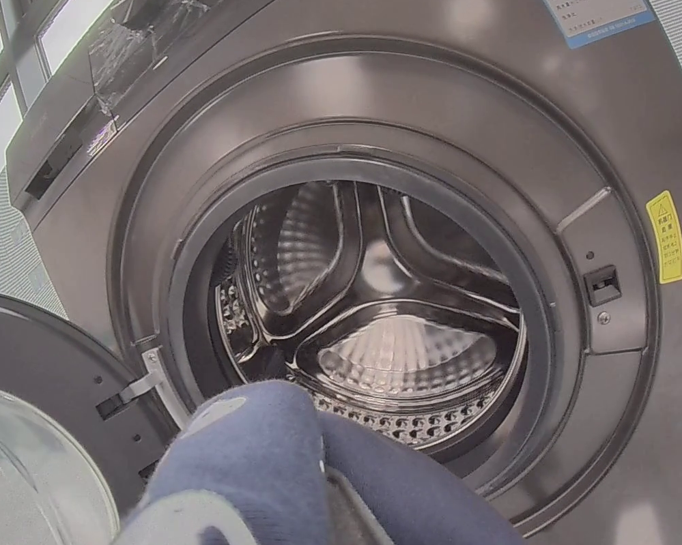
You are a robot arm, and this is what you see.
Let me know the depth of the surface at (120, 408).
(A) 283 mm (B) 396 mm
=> (A) 283 mm
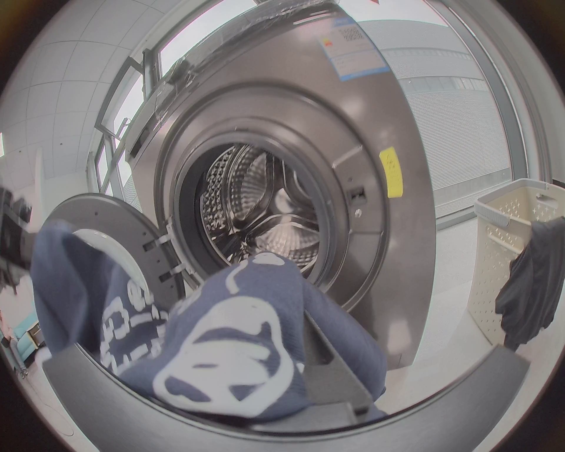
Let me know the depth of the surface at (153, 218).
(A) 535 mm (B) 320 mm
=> (B) 320 mm
